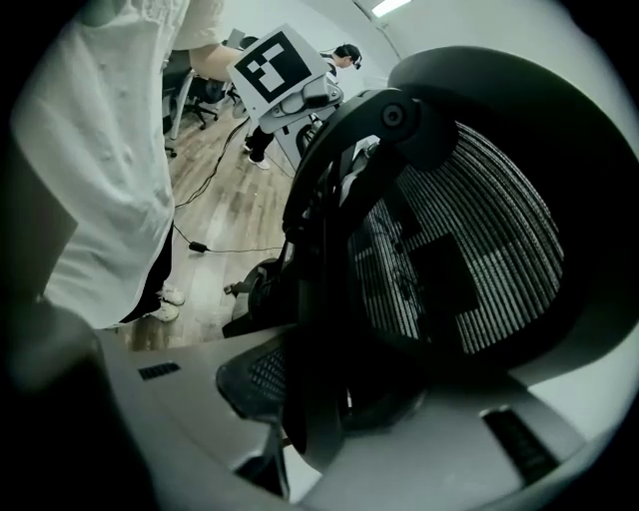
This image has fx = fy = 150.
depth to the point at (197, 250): 81 centimeters
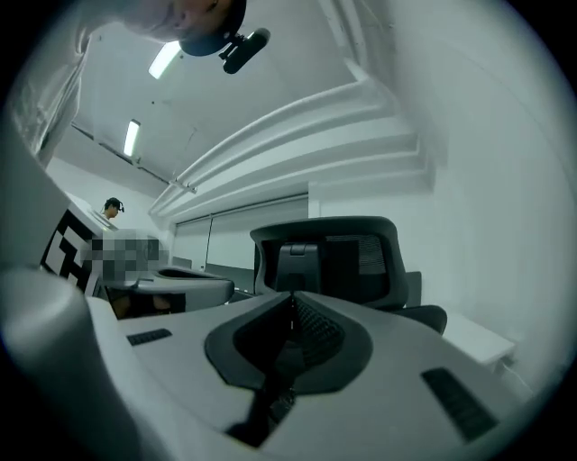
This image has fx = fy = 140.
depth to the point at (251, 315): 7 centimeters
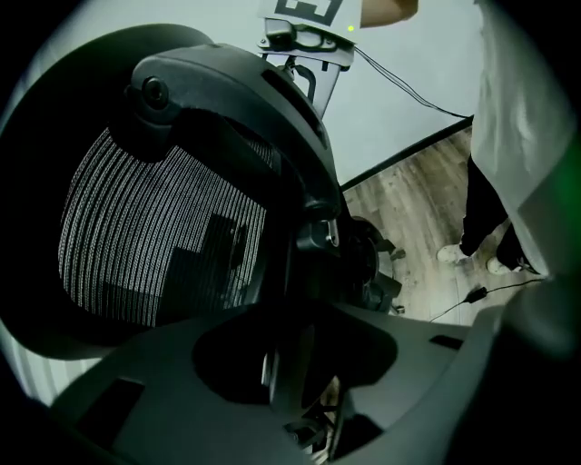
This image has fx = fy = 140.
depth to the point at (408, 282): 67 centimeters
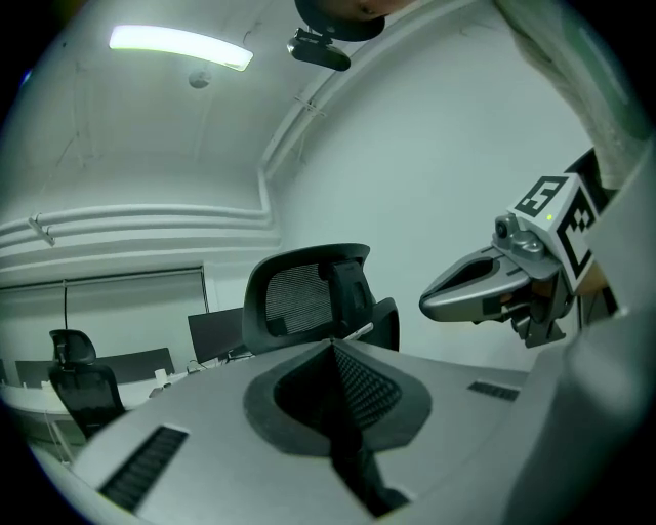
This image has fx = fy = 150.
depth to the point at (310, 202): 157 centimeters
